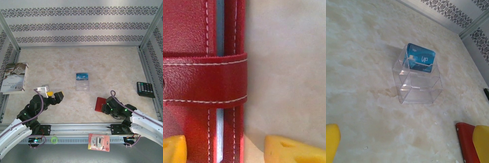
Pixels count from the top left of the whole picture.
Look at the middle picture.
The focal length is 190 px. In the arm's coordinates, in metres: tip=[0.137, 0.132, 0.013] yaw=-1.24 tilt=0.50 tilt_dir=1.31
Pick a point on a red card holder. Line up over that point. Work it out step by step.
Red card holder: at (165, 44)
Where the gripper would land: (225, 144)
Gap right in the picture ≈ -0.020 m
Gap up in the picture ≈ 0.048 m
Picture right, in the arm's axes = (cos(yaw), sin(yaw)) = (cos(-1.24), sin(-1.24)) = (0.325, -0.946)
Picture up, in the arm's axes = (-sin(yaw), cos(yaw)) = (0.946, 0.325)
Move = gap right * picture right + gap up * picture up = -0.020 * (0.325, -0.946) + 0.048 * (0.946, 0.325) = (0.039, 0.035) m
New position = tip + move = (0.137, 0.132) + (0.039, 0.035) = (0.176, 0.167) m
Distance to move = sqrt(0.039^2 + 0.035^2) = 0.052 m
Lined up before moving (within 0.02 m)? 0.052 >= 0.02, so no
